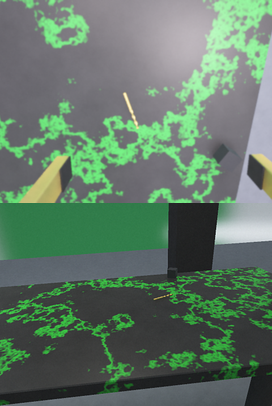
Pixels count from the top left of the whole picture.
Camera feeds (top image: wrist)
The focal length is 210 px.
how far away is the cube located at 227,158 from the camera in this shot
(in meters) Answer: 0.402
Is the separation between point 170,88 and the camera under 0.7 m? Write 1 for yes and 0 for no. Answer: 1
the depth at point 262,110? (in meters) Answer: 1.193
